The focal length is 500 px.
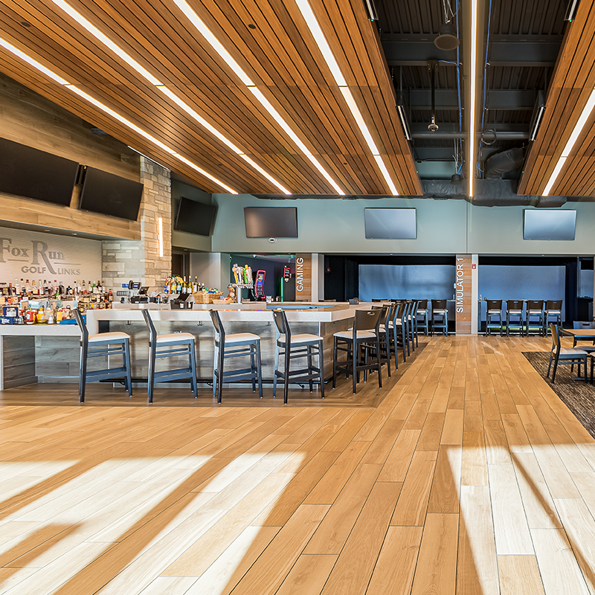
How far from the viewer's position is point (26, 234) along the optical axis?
714 cm

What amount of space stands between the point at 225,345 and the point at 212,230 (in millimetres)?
8639

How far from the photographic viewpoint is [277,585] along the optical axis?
183 centimetres

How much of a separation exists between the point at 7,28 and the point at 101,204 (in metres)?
3.57

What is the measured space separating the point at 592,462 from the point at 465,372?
3772 mm

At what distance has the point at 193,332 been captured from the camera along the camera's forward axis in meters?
5.75

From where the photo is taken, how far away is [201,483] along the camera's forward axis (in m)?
2.80

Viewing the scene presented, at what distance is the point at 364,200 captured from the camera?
515 inches

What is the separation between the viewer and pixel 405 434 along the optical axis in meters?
3.80

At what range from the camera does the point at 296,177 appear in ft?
31.8

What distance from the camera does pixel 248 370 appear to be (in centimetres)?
523

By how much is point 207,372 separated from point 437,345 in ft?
20.6

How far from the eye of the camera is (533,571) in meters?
1.90

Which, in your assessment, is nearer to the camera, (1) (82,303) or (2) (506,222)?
(1) (82,303)

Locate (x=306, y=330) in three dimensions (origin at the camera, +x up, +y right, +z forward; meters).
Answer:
(-0.38, 0.11, 5.65)

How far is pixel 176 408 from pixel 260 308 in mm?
2151

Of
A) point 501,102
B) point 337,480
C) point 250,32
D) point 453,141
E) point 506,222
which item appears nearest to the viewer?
point 337,480

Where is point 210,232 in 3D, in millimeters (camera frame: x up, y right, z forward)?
(1728, -2301, 13188)

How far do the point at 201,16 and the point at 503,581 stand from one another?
4244 mm

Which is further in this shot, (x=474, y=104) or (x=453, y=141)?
(x=453, y=141)

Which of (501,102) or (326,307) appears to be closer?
(326,307)

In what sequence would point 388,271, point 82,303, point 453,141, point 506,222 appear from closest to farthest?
1. point 82,303
2. point 453,141
3. point 506,222
4. point 388,271

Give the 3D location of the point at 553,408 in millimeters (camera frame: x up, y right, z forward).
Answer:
(-1042, 2401, 4652)
